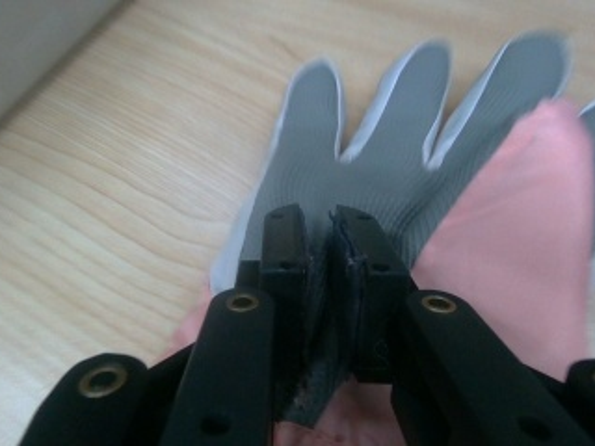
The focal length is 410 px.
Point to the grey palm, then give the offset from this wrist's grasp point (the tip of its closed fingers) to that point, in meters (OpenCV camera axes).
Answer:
(385, 121), offset (0.031, -0.045, 0.044)

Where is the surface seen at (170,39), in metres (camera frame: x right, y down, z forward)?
(-0.064, -0.092, 0.198)

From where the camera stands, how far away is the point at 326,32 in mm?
195

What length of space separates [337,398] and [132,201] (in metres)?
0.110

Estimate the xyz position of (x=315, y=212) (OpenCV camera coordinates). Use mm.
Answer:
(5, -3, 130)

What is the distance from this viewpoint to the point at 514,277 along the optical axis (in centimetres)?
11.0

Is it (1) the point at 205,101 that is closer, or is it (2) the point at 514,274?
(2) the point at 514,274

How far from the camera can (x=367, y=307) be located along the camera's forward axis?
77mm

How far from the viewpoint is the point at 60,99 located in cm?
18.3

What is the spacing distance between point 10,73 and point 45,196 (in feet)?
0.194

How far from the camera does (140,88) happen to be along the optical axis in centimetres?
18.4

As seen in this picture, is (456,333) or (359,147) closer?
(456,333)

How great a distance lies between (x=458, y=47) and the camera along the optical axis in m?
0.187

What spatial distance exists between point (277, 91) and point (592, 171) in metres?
0.119

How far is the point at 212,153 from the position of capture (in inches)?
6.52

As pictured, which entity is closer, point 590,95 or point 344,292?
point 344,292

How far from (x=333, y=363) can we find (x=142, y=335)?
0.241ft

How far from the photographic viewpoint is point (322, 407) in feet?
0.292
